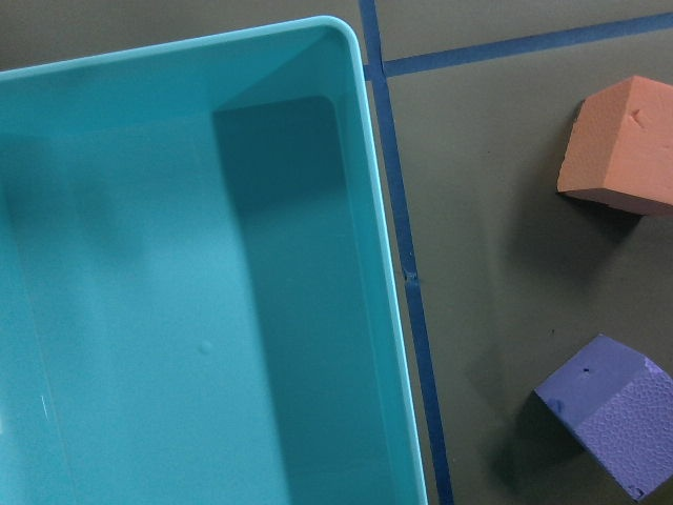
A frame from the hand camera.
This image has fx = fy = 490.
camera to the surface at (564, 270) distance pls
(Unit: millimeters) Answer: 325 mm
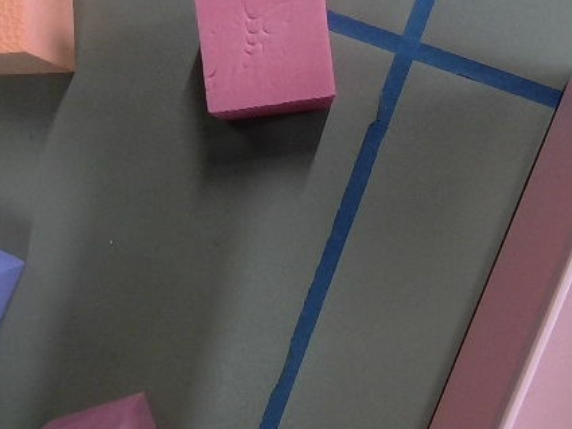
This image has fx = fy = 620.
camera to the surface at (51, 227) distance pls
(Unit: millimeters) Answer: 352 mm
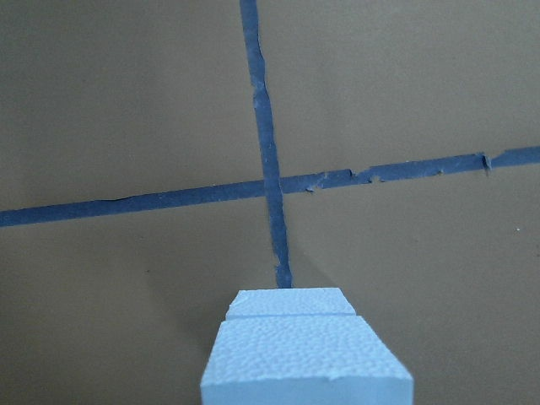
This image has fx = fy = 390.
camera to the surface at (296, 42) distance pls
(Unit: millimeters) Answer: 235 mm
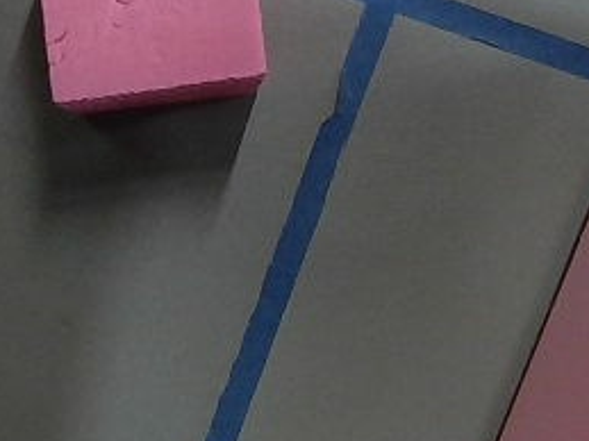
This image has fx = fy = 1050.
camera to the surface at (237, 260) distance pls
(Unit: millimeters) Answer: 347 mm
